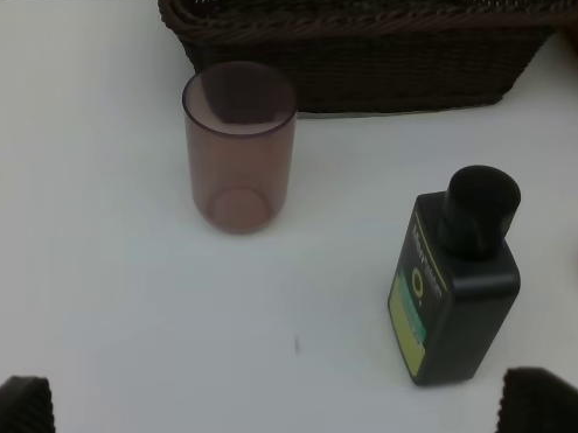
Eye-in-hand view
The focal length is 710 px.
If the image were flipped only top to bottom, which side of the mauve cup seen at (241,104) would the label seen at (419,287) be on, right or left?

right

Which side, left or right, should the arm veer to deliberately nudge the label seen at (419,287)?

right

